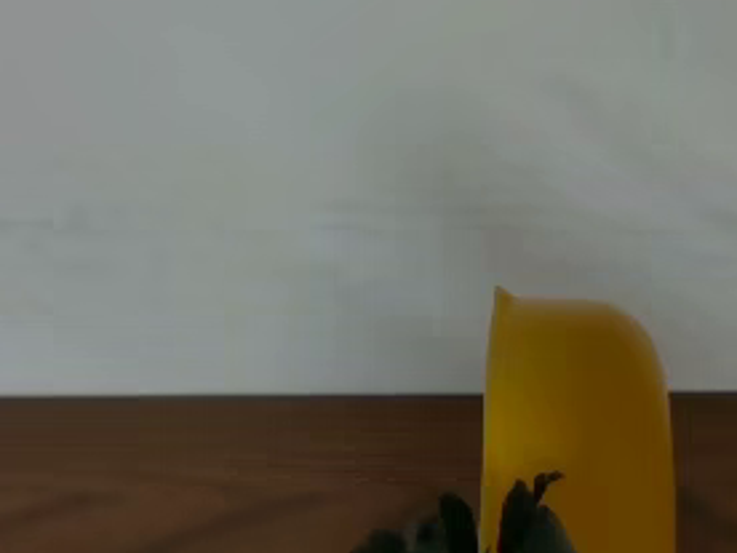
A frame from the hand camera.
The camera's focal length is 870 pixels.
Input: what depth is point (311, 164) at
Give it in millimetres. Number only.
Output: 402
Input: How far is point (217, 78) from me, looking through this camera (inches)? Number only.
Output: 14.5
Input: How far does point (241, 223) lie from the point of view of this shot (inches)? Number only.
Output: 16.9
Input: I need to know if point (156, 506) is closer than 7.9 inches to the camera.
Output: no
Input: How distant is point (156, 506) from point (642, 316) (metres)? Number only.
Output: 0.289
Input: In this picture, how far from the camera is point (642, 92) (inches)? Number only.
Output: 14.5
